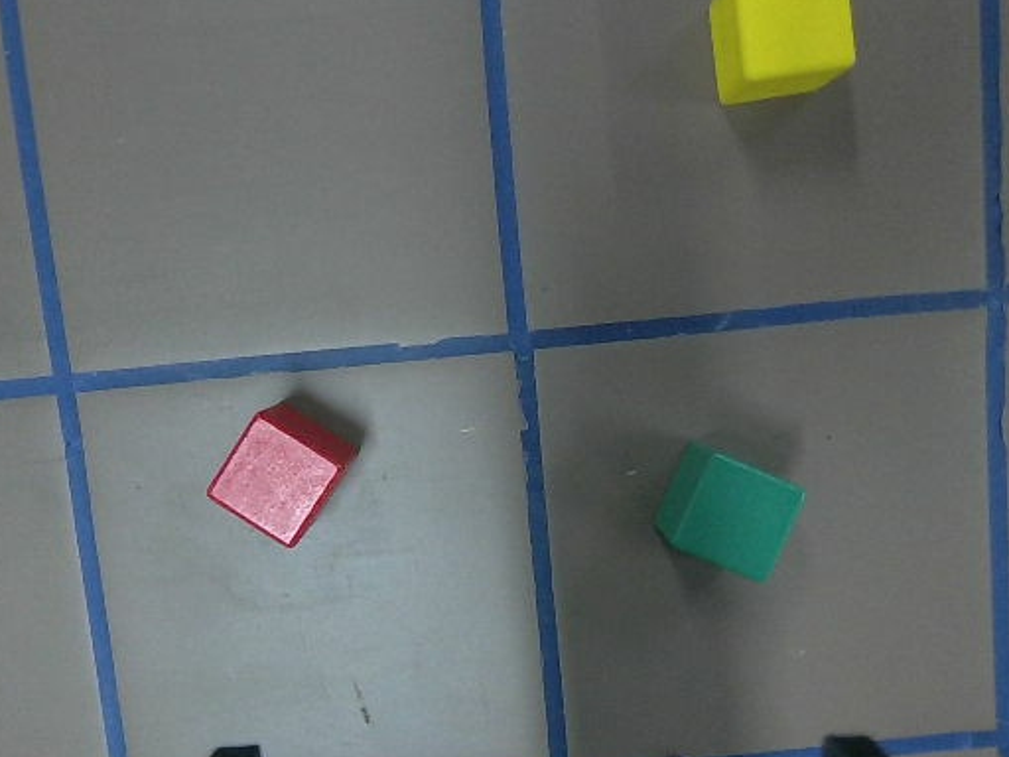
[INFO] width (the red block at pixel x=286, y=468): 0.049 metres
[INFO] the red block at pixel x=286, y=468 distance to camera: 0.431 metres
